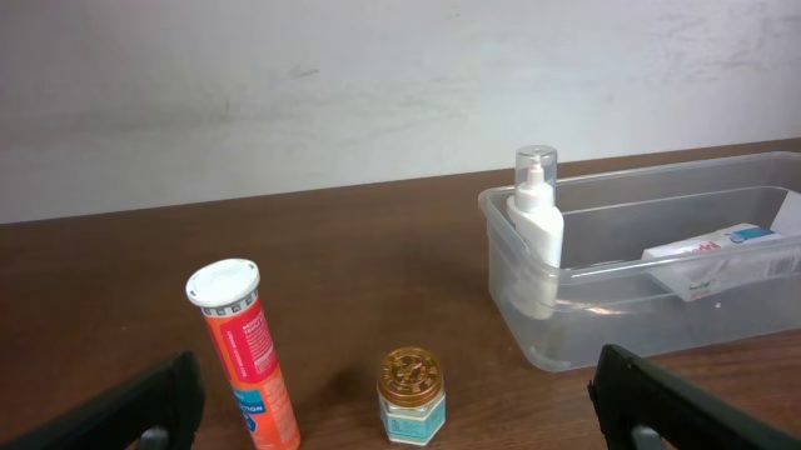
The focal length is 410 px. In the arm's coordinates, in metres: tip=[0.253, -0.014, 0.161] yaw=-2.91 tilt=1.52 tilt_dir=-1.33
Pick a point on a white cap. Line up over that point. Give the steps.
White cap: pixel (223, 281)
Going straight down, the gripper lands: below the picture
Gap right in the picture ≈ -0.088 m
Gap up in the picture ≈ 0.092 m
Picture right, in the arm's axes = (cos(yaw), sin(yaw)) = (cos(-2.91), sin(-2.91)) = (-0.973, -0.230)
Picture up, in the arm's axes = (-sin(yaw), cos(yaw)) = (0.230, -0.973)
Move = gap right × picture right + gap up × picture up = -0.088 × (-0.973, -0.230) + 0.092 × (0.230, -0.973) = (0.107, -0.069) m
Goal = tip + move = (0.253, -0.014) + (0.107, -0.069) = (0.360, -0.083) m
Distance to move = √(0.107² + (-0.069)²) = 0.127 m
Lined up to begin with (within 0.02 m)? 0.127 ≥ 0.02, so no
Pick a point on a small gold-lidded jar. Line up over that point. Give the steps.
Small gold-lidded jar: pixel (409, 379)
Going straight down, the gripper lands: below the picture
Gap right in the picture ≈ -0.001 m
Gap up in the picture ≈ 0.101 m
Picture right, in the arm's axes = (cos(yaw), sin(yaw)) = (cos(-2.91), sin(-2.91)) = (-0.973, -0.230)
Picture up, in the arm's axes = (-sin(yaw), cos(yaw)) = (0.230, -0.973)
Move = gap right × picture right + gap up × picture up = -0.001 × (-0.973, -0.230) + 0.101 × (0.230, -0.973) = (0.024, -0.098) m
Goal = tip + move = (0.253, -0.014) + (0.024, -0.098) = (0.277, -0.112) m
Distance to move = √(0.024² + (-0.098)²) = 0.101 m
Lined up to begin with (within 0.02 m)? 0.101 ≥ 0.02, so no
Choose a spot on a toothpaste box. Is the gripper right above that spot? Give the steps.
Toothpaste box: pixel (696, 279)
Going straight down, the gripper lands: below the picture
Gap right in the picture ≈ 0.185 m
Gap up in the picture ≈ 0.142 m
Picture right, in the arm's axes = (cos(yaw), sin(yaw)) = (cos(-2.91), sin(-2.91)) = (-0.973, -0.230)
Picture up, in the arm's axes = (-sin(yaw), cos(yaw)) = (0.230, -0.973)
Move = gap right × picture right + gap up × picture up = 0.185 × (-0.973, -0.230) + 0.142 × (0.230, -0.973) = (-0.147, -0.181) m
Goal = tip + move = (0.253, -0.014) + (-0.147, -0.181) = (0.106, -0.195) m
Distance to move = √((-0.147)² + (-0.181)²) = 0.233 m
Lined up (within 0.02 m)? 0.233 ≥ 0.02, so no
